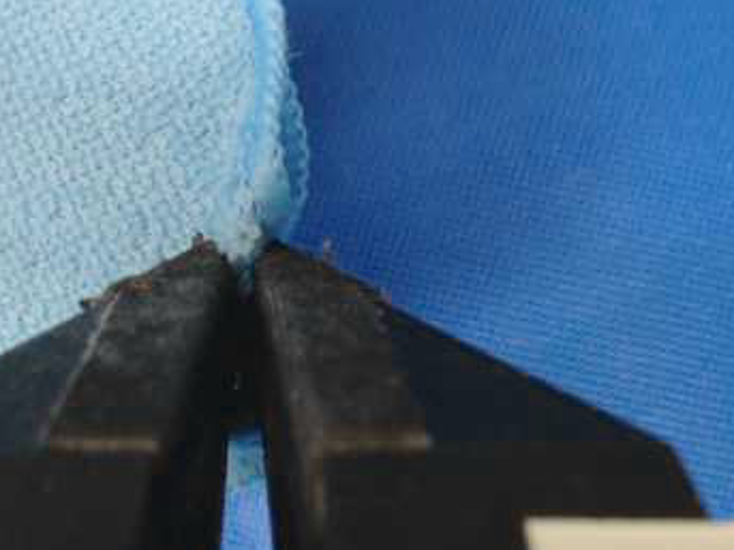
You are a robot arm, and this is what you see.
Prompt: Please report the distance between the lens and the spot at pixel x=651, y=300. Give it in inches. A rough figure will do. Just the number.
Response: 9

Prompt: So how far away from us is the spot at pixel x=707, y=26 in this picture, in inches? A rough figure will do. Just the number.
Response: 9

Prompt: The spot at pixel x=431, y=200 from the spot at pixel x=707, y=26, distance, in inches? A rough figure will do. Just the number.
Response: 2

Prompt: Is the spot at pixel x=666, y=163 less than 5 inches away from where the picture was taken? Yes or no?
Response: no

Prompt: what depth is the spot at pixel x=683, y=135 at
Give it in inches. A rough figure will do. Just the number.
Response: 9

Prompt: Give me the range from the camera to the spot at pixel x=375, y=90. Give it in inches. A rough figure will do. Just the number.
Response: 8

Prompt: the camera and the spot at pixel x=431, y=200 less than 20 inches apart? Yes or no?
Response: yes

